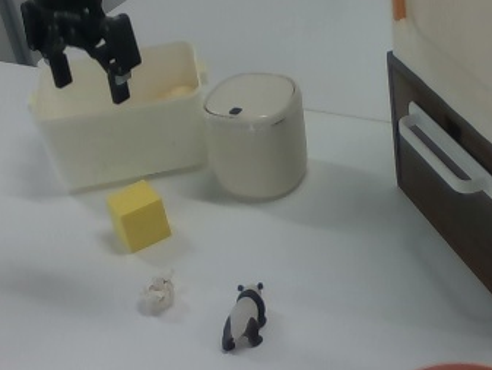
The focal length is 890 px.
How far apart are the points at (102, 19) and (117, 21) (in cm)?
1.8
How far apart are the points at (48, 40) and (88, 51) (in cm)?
6.1
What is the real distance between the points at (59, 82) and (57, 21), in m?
0.090
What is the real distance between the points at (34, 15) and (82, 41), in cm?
8.3
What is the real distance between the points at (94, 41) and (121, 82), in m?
0.053
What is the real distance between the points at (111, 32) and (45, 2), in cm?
7.5
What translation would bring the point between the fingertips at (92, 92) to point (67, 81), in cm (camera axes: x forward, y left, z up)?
2.2, 3.4, 1.5
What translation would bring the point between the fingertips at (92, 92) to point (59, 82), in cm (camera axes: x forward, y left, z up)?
1.2, 4.2, 1.3
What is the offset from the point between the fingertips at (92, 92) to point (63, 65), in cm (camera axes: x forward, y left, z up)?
1.1, 3.7, 3.3
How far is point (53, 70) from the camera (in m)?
1.022
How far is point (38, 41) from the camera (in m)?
1.014
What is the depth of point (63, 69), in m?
1.032
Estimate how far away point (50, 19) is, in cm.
97.8
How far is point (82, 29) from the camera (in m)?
0.955
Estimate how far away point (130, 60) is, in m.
0.956
